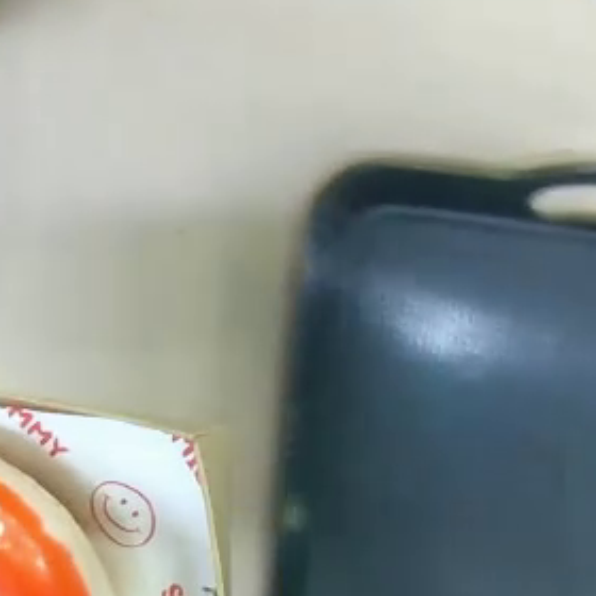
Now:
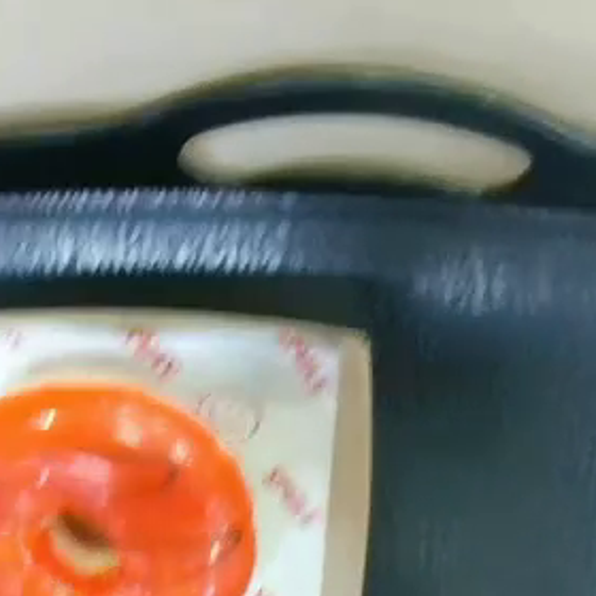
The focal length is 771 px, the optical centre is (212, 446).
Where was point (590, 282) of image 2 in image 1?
out of view
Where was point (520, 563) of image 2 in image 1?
out of view
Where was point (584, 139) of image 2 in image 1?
out of view
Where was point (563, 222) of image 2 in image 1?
out of view
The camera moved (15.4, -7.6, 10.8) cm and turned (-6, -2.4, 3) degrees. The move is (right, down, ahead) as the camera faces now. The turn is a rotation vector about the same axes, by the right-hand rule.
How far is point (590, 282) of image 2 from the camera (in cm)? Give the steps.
Same point in image 1: out of view, so can't triangulate
Depth ~ 19.1 cm
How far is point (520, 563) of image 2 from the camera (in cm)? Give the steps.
Same point in image 1: out of view, so can't triangulate
Depth ~ 23.1 cm
